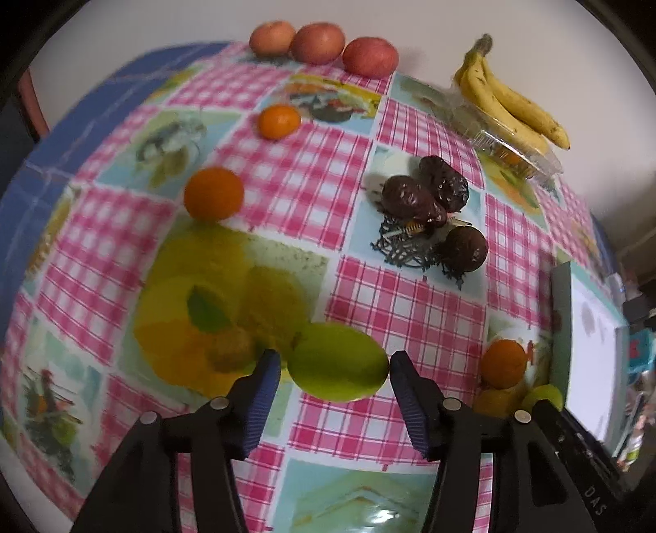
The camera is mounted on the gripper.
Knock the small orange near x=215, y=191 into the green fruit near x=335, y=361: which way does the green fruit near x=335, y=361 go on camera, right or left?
right
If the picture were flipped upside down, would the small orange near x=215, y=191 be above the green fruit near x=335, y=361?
no
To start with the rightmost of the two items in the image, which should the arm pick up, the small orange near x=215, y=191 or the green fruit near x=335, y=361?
the green fruit
